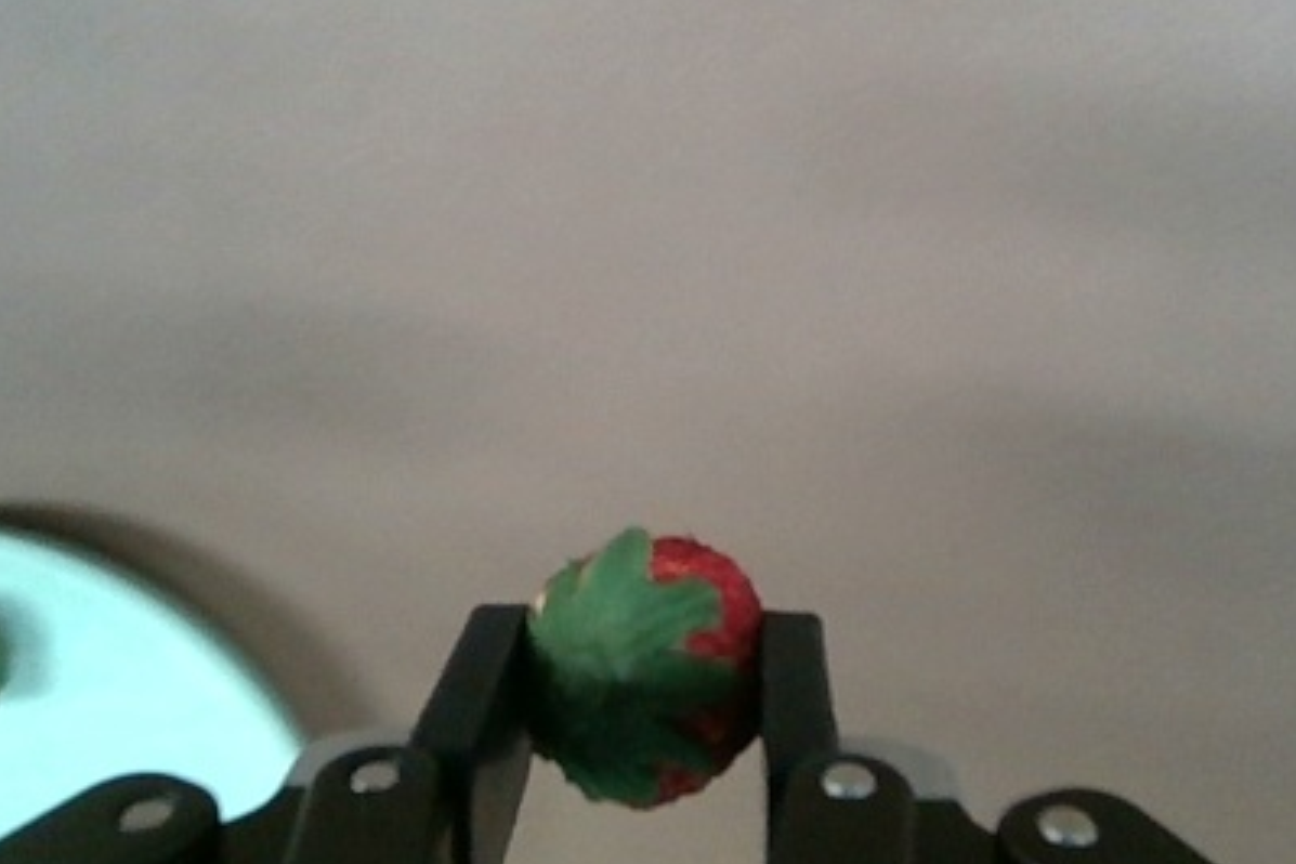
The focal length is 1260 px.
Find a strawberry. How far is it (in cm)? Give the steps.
Pixel: (641, 670)
Opposite edges: (635, 806), (649, 534)
Size in the image = sqrt((649 - 635)^2 + (806 - 534)^2) = 272 px
True size: about 3.3 cm
Distance from the camera = focal length * true size / size in the image = 1260 * 3.3 / 272 = 15.3 cm
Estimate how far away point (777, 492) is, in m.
0.311
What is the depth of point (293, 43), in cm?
29.3
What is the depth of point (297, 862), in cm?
10.1
